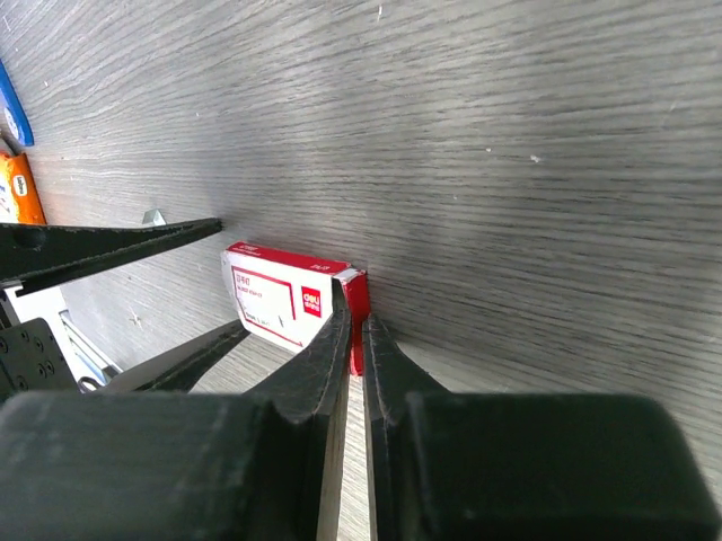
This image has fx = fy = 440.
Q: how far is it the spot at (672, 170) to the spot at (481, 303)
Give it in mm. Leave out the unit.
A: 53
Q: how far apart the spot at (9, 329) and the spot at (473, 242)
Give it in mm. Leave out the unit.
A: 159
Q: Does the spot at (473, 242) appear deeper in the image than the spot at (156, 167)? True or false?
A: False.
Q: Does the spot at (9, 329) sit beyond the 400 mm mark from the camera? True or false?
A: False.
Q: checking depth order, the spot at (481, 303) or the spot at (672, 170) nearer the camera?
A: spot at (672, 170)
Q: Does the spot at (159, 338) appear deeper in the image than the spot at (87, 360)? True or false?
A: False.
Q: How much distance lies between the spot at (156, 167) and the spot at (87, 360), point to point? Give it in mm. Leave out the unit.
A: 507
